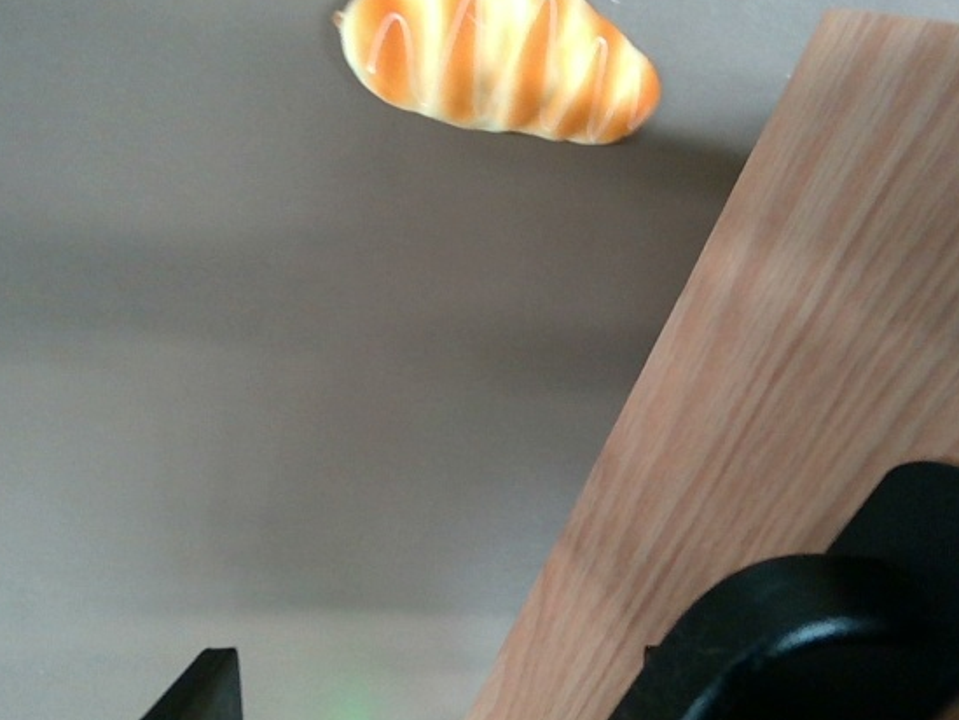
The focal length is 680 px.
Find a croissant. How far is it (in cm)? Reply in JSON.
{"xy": [493, 55], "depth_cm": 25.5}
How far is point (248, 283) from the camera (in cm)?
32.2
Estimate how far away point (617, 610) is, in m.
0.18
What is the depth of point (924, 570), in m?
0.11
